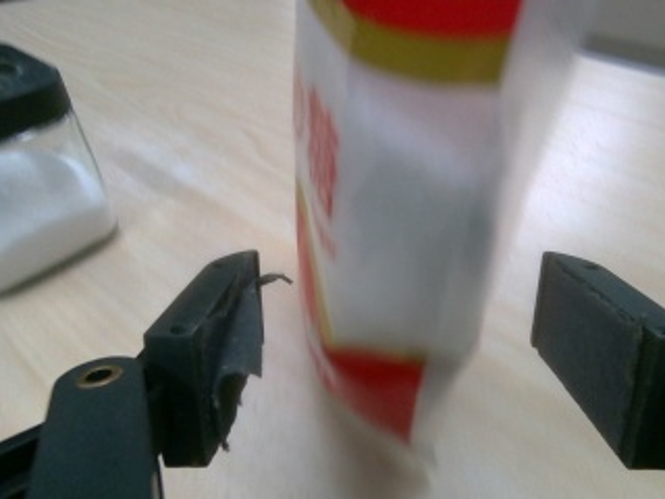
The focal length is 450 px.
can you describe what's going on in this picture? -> a robot gripper with two dark fingers is open around a blurry white package with red and gold bands, standing on a pale wood-look table. off to the left there's a glass container with a black top and something white inside. the gripper's left finger has some torn material hanging off it.
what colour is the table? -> light tan
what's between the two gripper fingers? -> a white and red package
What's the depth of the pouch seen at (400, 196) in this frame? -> approximately 7.8 centimeters
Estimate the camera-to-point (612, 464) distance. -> approximately 14.5 centimeters
